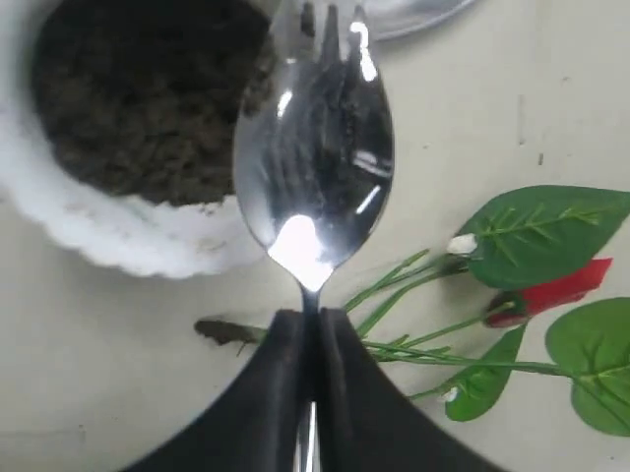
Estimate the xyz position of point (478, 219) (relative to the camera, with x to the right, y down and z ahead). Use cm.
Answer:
(11.6, 0.3, 34.1)

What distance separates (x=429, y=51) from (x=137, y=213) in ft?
0.637

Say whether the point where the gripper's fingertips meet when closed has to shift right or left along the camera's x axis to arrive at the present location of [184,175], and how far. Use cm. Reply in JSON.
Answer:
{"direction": "left", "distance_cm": 5.5}

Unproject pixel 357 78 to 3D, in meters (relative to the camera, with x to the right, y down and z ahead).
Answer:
(0.010, -0.031, 0.109)

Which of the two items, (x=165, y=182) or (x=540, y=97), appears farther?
(x=540, y=97)

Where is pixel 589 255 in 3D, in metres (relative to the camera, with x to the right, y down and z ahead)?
(0.167, 0.024, 0.297)

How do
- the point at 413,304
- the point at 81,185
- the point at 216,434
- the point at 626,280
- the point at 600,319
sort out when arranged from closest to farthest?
the point at 216,434 → the point at 81,185 → the point at 600,319 → the point at 413,304 → the point at 626,280

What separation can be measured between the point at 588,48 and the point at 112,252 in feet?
1.088

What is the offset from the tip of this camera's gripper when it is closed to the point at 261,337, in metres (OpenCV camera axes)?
(-0.033, 0.046, 0.190)

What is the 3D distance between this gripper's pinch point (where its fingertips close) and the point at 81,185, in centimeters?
11.2

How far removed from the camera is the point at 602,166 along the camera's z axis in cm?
38.9

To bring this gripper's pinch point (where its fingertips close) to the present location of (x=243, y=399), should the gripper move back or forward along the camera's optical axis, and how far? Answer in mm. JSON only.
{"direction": "back", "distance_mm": 43}

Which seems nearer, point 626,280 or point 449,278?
point 449,278

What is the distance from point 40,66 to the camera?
0.542ft

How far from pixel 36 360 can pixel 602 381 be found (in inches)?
12.53

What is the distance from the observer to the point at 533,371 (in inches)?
11.65

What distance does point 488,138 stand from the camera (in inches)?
13.04

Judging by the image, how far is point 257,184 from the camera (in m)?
0.109

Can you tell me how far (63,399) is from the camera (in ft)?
0.943

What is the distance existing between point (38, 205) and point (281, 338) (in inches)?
4.10

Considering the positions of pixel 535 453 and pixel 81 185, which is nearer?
pixel 81 185

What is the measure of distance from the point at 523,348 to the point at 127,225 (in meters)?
0.391

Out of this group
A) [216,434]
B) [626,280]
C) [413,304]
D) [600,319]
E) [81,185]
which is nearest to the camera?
[216,434]

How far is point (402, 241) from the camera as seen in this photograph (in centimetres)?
33.8

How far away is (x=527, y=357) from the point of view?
456mm

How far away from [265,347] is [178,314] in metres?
0.213

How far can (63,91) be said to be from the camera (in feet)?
0.563
